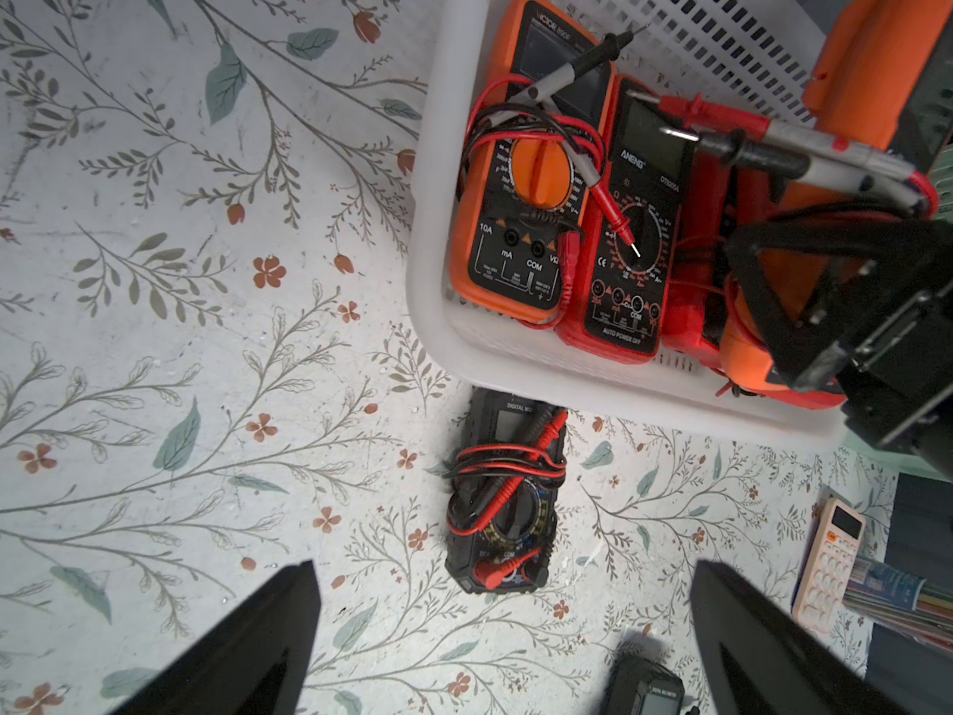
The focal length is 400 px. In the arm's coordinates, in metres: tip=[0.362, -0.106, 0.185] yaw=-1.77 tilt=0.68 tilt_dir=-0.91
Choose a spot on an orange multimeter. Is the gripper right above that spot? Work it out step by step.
Orange multimeter: at (525, 187)
Spot straight below the gripper: (368, 453)
Gap right in the picture ≈ 0.080 m
Gap up in the picture ≈ 0.150 m
Picture right, in the arm's axes = (cos(yaw), sin(yaw)) = (cos(-1.77), sin(-1.77)) = (-0.198, -0.980)
Picture up, in the arm's axes = (-sin(yaw), cos(yaw)) = (0.980, -0.198)
Move = gap right × picture right + gap up × picture up = 0.080 × (-0.198, -0.980) + 0.150 × (0.980, -0.198) = (0.131, -0.108) m
Target = tip + move = (0.362, -0.106) + (0.131, -0.108) = (0.493, -0.214) m
Distance to move = √(0.131² + (-0.108)²) = 0.170 m
Lined up (within 0.02 m)? 0.170 ≥ 0.02, so no
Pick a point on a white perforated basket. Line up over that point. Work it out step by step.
White perforated basket: at (735, 50)
Spot straight below the gripper: (368, 453)
Gap right in the picture ≈ 0.230 m
Gap up in the picture ≈ 0.256 m
Picture right, in the arm's axes = (cos(yaw), sin(yaw)) = (cos(-1.77), sin(-1.77)) = (-0.198, -0.980)
Picture up, in the arm's axes = (-sin(yaw), cos(yaw)) = (0.980, -0.198)
Move = gap right × picture right + gap up × picture up = 0.230 × (-0.198, -0.980) + 0.256 × (0.980, -0.198) = (0.205, -0.276) m
Target = tip + move = (0.362, -0.106) + (0.205, -0.276) = (0.567, -0.382) m
Distance to move = √(0.205² + (-0.276)²) = 0.344 m
Lined up already (within 0.02 m)? 0.344 ≥ 0.02, so no
